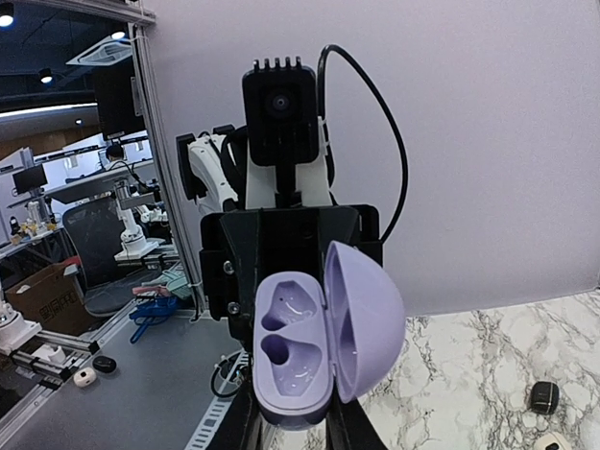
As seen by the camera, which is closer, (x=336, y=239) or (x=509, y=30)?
(x=336, y=239)

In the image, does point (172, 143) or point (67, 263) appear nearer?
point (172, 143)

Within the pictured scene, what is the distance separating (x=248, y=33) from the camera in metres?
0.582

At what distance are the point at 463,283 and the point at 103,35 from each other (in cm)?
461.4

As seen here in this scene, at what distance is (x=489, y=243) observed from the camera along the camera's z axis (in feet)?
2.020

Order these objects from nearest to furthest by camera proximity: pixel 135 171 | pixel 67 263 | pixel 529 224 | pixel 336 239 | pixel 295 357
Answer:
1. pixel 295 357
2. pixel 336 239
3. pixel 529 224
4. pixel 135 171
5. pixel 67 263

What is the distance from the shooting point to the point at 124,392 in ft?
1.699

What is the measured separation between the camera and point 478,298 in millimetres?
655

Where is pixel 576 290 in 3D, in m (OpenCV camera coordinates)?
(0.663, 0.156, 0.590)

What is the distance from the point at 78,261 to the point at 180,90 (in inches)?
68.70

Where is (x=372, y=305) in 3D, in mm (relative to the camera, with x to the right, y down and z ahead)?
(18, 20, 78)

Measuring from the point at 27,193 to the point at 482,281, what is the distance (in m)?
3.631

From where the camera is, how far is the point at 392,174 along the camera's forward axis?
619 millimetres

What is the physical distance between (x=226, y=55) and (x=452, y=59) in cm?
44.7

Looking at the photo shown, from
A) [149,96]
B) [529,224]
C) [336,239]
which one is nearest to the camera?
[336,239]

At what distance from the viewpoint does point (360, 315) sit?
7.6 centimetres

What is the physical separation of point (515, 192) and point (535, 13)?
1.227ft

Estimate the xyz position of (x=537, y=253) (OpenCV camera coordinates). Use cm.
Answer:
(51.9, 6.3, 59.5)

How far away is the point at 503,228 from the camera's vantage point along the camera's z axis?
599 millimetres

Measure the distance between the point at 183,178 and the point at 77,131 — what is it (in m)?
5.036

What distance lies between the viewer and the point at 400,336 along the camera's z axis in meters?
0.078

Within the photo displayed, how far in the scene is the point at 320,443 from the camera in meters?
0.385

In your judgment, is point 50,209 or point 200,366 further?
point 50,209
